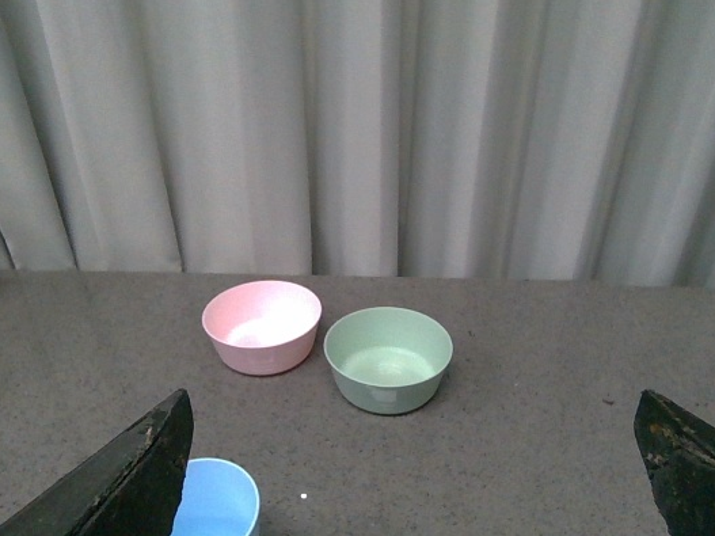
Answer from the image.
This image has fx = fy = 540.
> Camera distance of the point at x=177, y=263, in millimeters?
740 mm
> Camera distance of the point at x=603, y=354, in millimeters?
569 mm
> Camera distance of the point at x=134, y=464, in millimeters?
77 mm
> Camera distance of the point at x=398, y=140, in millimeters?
648 mm
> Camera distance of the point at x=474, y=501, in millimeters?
407 mm
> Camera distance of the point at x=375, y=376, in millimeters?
537 mm
